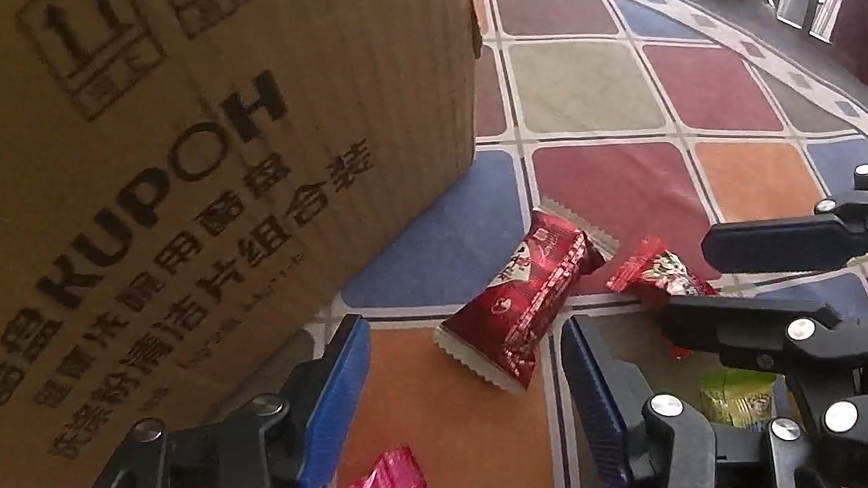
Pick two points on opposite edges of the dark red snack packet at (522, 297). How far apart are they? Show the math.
Actual size ≈ 5.5 cm
Edge pixels: (473, 370), (572, 224)
Size in pixels = √((572 - 473)² + (370 - 224)²) = 176 px
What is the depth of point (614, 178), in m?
0.165
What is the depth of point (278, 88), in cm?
7.6
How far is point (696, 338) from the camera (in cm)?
10.4
